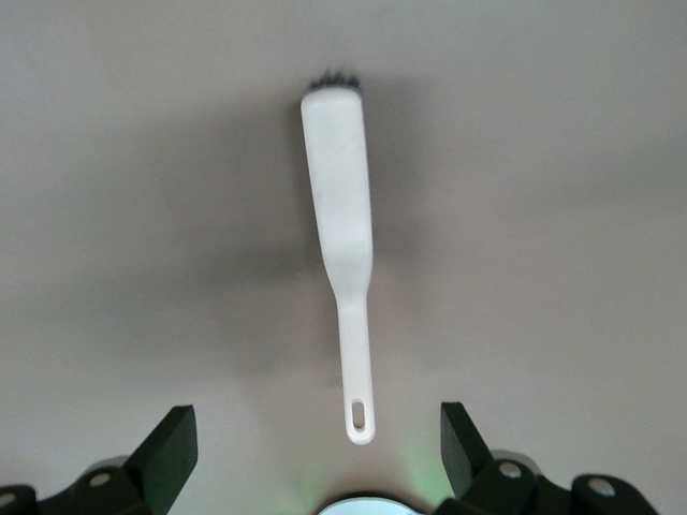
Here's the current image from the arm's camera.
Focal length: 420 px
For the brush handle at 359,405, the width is 2.3 centimetres.
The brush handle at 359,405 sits 37.0 centimetres from the camera.
